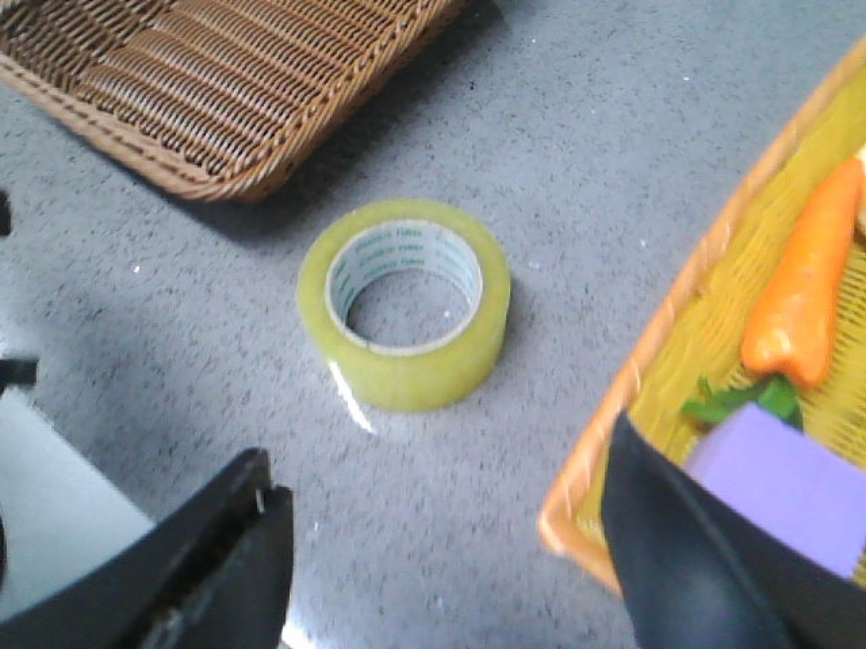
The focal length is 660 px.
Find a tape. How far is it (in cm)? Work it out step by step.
Pixel: (386, 237)
Endpoints: (403, 200), (403, 410)
Span in the image = 410 - 200 = 210 px
True span ~ 11.4 cm
Depth = focal length * true span / span in the image = 660 * 11.4 / 210 = 35.8 cm
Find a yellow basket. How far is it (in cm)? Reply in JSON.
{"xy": [690, 341], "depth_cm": 32.3}
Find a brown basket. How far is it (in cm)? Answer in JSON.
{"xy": [209, 95], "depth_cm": 45.6}
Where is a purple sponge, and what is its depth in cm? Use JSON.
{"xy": [759, 465], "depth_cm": 26.6}
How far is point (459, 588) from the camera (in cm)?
31.6
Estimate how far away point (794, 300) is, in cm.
33.1
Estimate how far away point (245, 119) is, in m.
0.443
